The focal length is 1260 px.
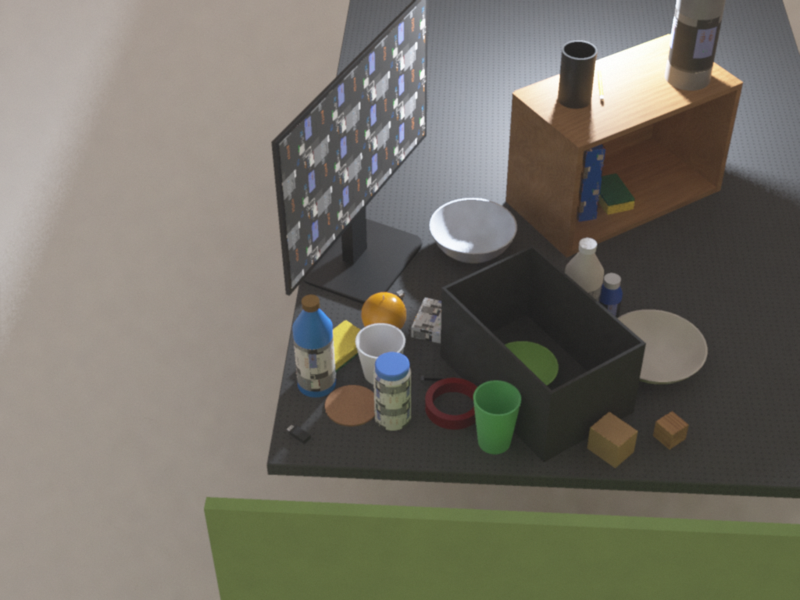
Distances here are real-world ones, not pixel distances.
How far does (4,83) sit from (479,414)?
2.721m

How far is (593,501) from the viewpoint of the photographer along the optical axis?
289.3cm

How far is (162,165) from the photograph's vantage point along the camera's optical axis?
12.598ft

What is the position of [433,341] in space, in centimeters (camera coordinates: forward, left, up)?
(231.0, -6.3, -7.5)

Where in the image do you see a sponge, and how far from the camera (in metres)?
[615,194], 2.559 metres

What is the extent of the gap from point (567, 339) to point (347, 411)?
0.421 meters

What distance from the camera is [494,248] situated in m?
2.492

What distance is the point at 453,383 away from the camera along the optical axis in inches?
86.82

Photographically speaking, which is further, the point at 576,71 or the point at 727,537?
the point at 576,71

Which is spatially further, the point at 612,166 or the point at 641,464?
the point at 612,166

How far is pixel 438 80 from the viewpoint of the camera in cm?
294.1

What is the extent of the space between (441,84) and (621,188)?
0.574 m

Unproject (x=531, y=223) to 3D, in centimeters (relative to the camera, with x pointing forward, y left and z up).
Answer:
(255.2, -26.8, 15.5)

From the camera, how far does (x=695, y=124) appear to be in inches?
102.48

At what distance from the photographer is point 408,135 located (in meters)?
2.470

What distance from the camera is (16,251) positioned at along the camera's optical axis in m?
3.550

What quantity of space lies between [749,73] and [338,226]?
47.48 inches

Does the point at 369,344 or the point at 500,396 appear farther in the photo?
the point at 369,344

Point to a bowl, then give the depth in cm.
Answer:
(473,230), 253.2 cm
